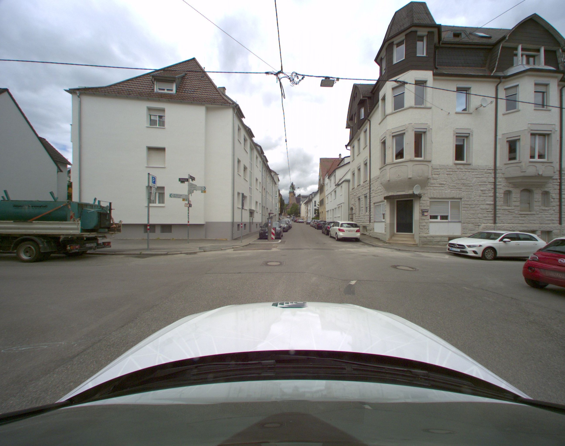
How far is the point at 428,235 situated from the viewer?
1374 centimetres

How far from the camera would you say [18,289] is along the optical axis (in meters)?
4.60

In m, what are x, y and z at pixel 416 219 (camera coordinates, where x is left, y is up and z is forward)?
(-8.41, 0.14, 13.65)

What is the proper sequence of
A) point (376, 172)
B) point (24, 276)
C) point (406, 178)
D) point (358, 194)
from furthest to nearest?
point (358, 194), point (376, 172), point (406, 178), point (24, 276)

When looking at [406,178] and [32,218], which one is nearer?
[32,218]

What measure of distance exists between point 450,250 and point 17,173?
32.0 m

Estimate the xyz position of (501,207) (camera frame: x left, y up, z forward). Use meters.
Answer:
(-14.32, 0.91, 14.08)

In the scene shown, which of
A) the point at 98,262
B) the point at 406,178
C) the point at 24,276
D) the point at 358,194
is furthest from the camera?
the point at 358,194

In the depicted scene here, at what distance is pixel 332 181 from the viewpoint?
1500 inches

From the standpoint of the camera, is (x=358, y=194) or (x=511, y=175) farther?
(x=358, y=194)

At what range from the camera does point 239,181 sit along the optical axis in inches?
705

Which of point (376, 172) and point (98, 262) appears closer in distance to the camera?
point (98, 262)

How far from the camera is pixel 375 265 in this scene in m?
7.44

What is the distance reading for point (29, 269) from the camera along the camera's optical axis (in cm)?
640

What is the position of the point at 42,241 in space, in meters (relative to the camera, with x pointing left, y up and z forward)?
(8.63, -0.68, 7.48)

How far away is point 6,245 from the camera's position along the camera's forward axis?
325 inches

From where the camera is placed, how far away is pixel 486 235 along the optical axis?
37.7 ft

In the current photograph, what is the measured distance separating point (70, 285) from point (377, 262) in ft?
29.5

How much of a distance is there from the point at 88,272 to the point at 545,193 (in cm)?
2516

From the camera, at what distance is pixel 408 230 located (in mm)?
14538

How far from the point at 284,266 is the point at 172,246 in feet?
25.0

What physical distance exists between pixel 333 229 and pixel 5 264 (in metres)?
17.2

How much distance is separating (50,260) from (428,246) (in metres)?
18.7
